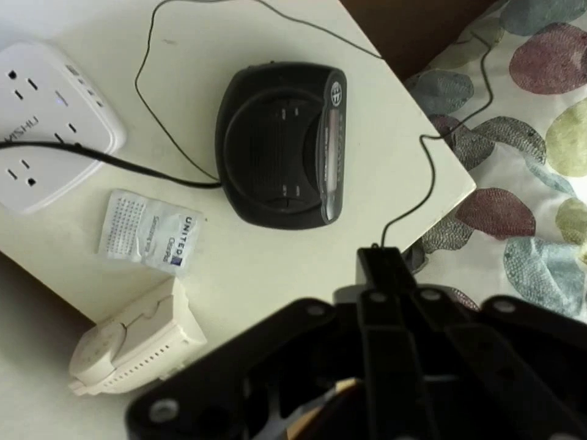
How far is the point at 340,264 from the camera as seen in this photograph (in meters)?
0.430

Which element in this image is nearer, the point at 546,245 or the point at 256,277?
the point at 256,277

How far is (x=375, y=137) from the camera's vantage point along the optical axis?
40.2 centimetres

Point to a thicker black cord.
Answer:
(139, 168)

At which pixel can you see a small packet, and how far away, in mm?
[151, 231], 392 mm

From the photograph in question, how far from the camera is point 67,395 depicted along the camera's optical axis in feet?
1.233

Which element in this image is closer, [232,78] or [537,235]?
[232,78]

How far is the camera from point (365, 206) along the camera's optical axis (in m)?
0.417

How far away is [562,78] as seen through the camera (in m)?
0.718

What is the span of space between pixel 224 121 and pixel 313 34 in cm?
10.9

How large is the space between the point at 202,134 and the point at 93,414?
10.06 inches

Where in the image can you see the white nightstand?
(248, 268)

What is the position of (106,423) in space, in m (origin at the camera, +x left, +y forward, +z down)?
(0.160, 0.385, 0.174)

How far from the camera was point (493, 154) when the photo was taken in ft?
2.240

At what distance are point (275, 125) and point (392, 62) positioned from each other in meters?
0.783

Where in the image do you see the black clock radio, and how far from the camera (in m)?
(279, 146), 0.349 m

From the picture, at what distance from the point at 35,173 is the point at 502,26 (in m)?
0.793

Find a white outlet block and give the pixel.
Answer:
(25, 124)

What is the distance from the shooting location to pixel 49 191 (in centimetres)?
34.3

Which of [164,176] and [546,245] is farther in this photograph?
[546,245]

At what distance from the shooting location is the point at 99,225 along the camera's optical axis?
390 millimetres

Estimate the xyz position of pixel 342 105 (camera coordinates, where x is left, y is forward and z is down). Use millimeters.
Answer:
(-40, 369, -94)
